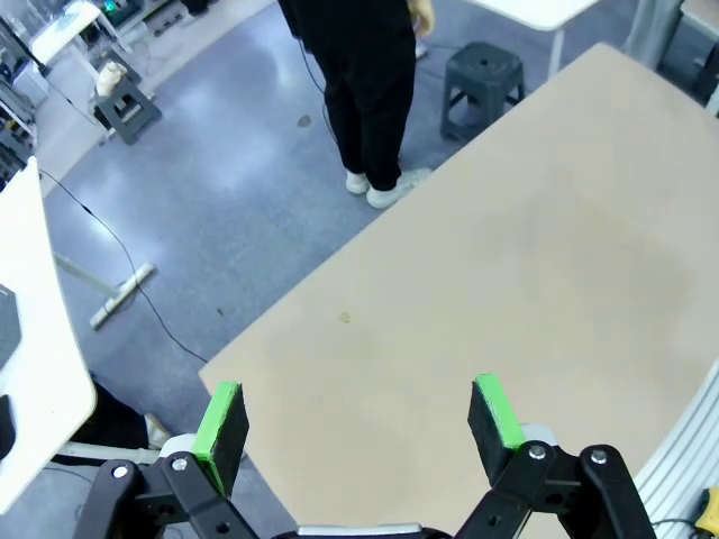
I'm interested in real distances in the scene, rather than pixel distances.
Q: For the log: distance between pixel x=102, y=225 and pixel x=99, y=221?
A: Looks like 0.06 m.
Q: Pixel x=99, y=221 is how far from the camera?
A: Roughly 2.26 m from the viewpoint.
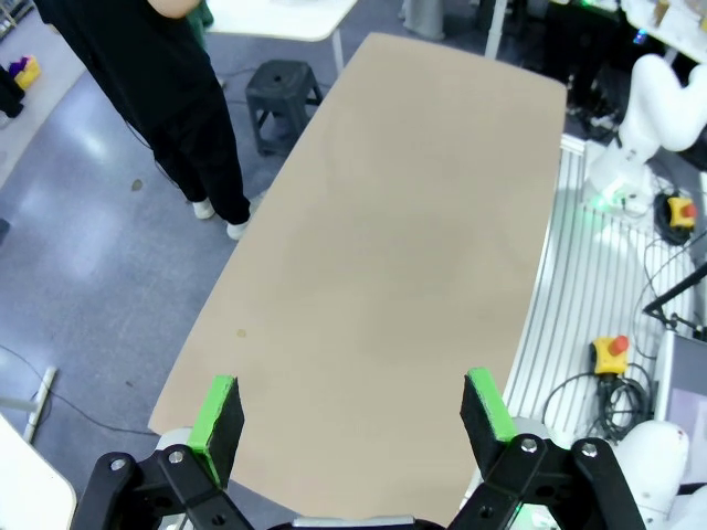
Q: For the log: distance between pixel x=294, y=99 and pixel x=392, y=45?
A: Looks like 0.71 m.
Q: Pixel x=157, y=268 is how far from the camera?
A: Roughly 1.85 m from the viewpoint.
